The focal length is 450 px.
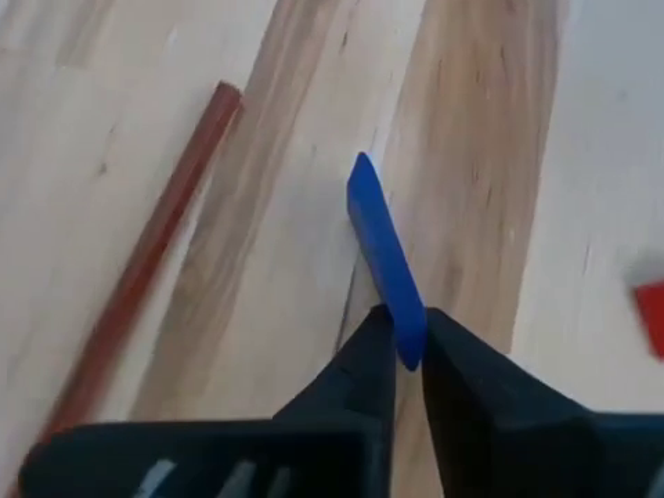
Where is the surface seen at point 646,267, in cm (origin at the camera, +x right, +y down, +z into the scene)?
(8.5, 0.5, 11.3)

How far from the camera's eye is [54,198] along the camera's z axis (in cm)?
12.8

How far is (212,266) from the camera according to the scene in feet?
0.396

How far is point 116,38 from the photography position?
0.139 meters

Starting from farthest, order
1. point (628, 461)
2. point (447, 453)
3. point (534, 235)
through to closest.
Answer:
point (534, 235)
point (447, 453)
point (628, 461)

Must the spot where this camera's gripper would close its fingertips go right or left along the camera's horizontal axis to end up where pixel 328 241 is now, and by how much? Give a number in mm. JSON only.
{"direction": "left", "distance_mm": 20}

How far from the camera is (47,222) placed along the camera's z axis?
127 millimetres

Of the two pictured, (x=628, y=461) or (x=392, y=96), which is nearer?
(x=628, y=461)

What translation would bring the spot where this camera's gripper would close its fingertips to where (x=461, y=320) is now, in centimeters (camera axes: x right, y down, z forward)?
(1.4, 0.0, 0.5)

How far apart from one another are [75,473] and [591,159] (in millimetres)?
133

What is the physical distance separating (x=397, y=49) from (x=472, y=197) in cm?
5.1

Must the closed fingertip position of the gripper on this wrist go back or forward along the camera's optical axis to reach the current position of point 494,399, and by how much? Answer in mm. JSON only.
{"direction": "back", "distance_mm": 46}

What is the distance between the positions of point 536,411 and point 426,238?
6.6 centimetres

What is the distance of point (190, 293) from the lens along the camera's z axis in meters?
0.120

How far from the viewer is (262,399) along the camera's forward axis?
4.42 inches

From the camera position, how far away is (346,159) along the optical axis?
126mm

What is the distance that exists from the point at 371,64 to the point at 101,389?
0.114 meters

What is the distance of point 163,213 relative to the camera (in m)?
0.123

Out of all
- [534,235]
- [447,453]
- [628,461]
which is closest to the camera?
[628,461]

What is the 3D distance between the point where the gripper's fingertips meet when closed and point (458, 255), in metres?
0.024

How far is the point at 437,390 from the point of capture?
8.2cm

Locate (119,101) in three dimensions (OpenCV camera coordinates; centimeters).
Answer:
(-6.1, -4.2, 13.4)

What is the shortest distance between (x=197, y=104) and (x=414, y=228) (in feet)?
0.236

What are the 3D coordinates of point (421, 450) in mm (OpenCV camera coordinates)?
(22, 49, 107)

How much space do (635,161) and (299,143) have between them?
3.77 inches

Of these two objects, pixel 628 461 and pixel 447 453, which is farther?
pixel 447 453

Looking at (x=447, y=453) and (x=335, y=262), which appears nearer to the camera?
(x=447, y=453)
